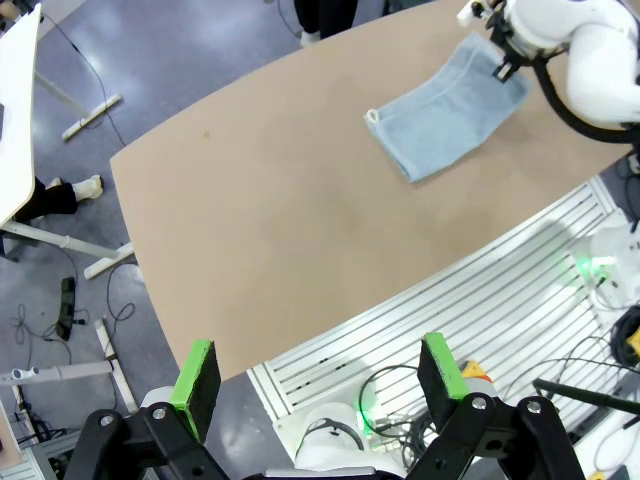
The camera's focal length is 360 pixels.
[INFO] depth to point (x=89, y=393): 158.4cm
[INFO] point (x=153, y=104) camera distance: 185.4cm
[INFO] depth to point (x=562, y=209): 78.1cm
[INFO] distance from camera to point (x=614, y=154): 65.3cm
[INFO] point (x=411, y=356) z-depth: 76.3cm
[INFO] camera range to point (x=429, y=47): 75.1cm
[INFO] depth at point (x=511, y=370): 73.0cm
